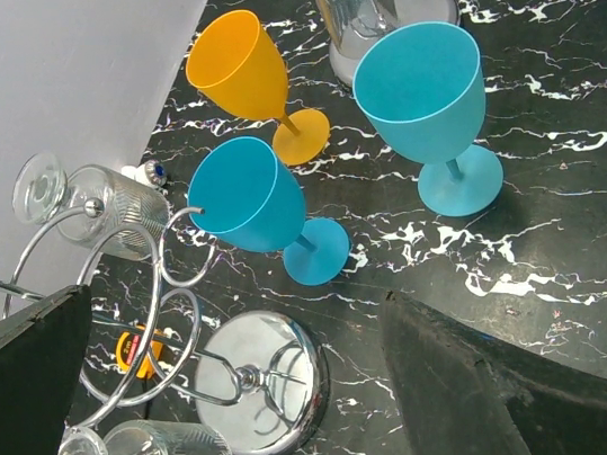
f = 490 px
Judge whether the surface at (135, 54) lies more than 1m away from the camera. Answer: No
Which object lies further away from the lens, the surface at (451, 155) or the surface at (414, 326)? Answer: The surface at (451, 155)
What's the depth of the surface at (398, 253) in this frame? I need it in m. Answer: 0.478m
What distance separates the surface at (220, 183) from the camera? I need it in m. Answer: 0.415m
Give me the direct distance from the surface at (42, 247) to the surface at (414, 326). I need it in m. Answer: 0.604m
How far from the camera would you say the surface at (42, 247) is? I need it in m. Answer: 0.601m
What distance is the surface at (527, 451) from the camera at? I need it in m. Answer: 0.077m
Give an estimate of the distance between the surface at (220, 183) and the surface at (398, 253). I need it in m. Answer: 0.184m
